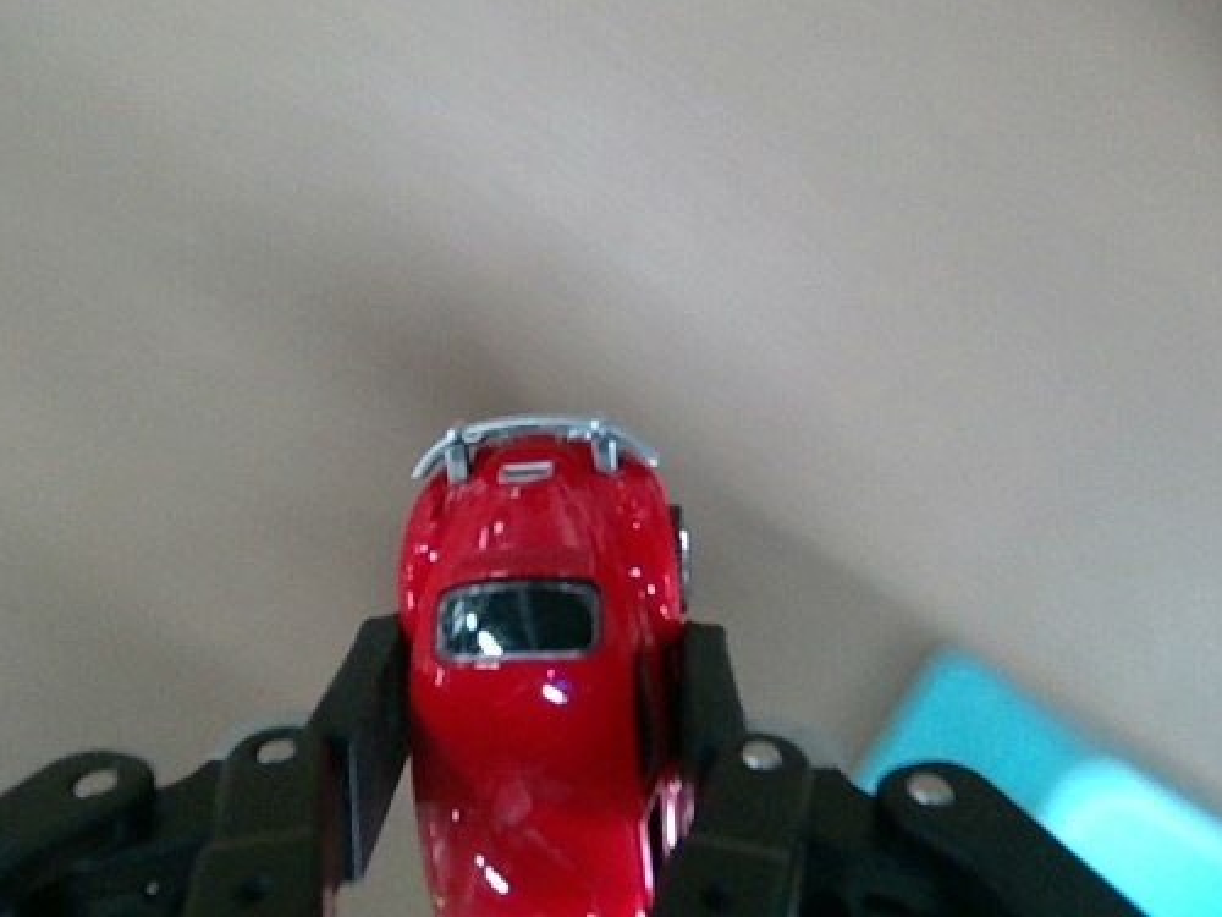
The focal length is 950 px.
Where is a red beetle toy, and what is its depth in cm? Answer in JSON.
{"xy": [543, 556], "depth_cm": 13.4}
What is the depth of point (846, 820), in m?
0.110
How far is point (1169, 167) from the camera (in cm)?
34.1
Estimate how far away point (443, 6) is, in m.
0.316
